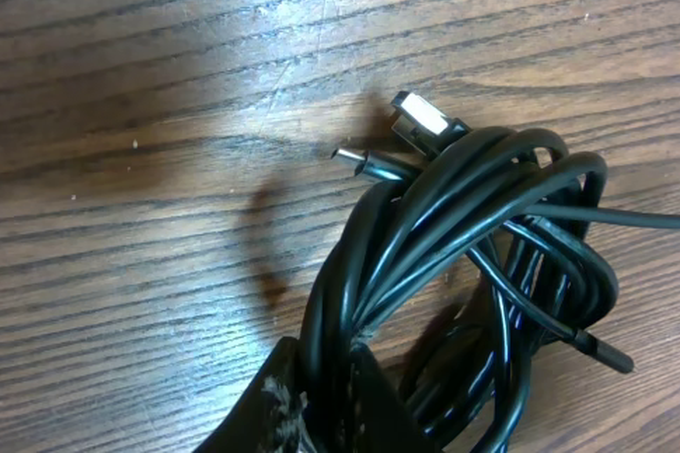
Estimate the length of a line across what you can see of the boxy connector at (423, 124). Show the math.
Physical size ≈ 1.1 cm
Endpoints: (410, 143), (435, 109)
Size in the image = sqrt((435 - 410)^2 + (143 - 109)^2) = 42 px
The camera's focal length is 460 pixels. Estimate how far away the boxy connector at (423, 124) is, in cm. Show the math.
Depth = focal length * physical size / size in the image = 460 * 1.1 / 42 = 12.0 cm
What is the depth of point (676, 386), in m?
0.223
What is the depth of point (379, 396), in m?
0.068
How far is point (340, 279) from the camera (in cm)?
9.0
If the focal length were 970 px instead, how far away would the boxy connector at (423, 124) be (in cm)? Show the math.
Depth = focal length * physical size / size in the image = 970 * 1.1 / 42 = 25.4 cm
